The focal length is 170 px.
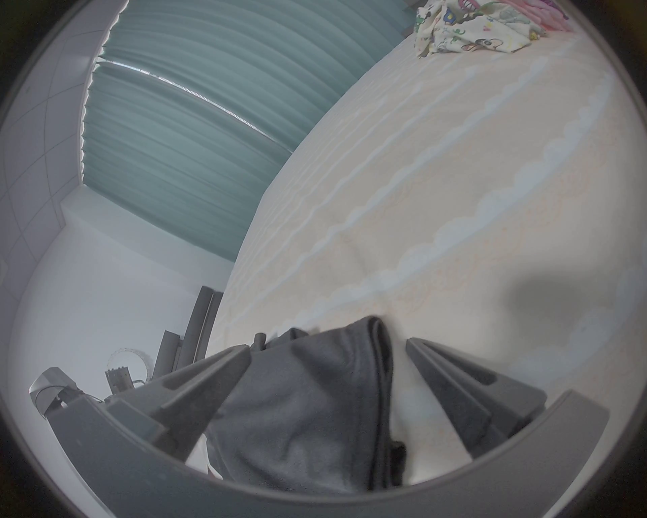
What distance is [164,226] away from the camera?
170.5 cm

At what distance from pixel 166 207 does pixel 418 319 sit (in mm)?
2440

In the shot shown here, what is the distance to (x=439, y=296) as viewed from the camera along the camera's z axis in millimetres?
74

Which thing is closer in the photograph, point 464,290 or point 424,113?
point 464,290

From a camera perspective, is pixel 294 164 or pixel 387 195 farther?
pixel 294 164

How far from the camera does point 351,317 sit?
113 mm

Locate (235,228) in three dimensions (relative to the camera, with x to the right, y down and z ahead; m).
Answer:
(-1.022, -0.367, 1.906)

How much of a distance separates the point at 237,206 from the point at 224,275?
934 millimetres

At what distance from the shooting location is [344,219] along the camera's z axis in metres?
0.173

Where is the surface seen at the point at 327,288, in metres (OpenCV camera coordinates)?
(0.004, 0.024, 0.149)

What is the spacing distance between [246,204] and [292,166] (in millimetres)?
1205

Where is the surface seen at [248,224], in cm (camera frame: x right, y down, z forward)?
(-84.9, -40.8, 188.6)

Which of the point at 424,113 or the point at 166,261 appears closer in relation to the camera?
the point at 424,113

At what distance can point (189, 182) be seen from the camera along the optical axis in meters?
1.406

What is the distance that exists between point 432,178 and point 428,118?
0.310 feet

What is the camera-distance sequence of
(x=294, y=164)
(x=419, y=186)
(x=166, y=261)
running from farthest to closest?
(x=166, y=261), (x=294, y=164), (x=419, y=186)

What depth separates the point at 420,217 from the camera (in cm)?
10.3

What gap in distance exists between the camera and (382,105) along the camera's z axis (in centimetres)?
23.3

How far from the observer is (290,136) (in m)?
1.232

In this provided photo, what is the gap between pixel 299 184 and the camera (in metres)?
0.406

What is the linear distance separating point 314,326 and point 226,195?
6.194 ft

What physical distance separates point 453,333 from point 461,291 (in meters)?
0.019

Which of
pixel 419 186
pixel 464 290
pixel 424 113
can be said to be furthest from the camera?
pixel 424 113
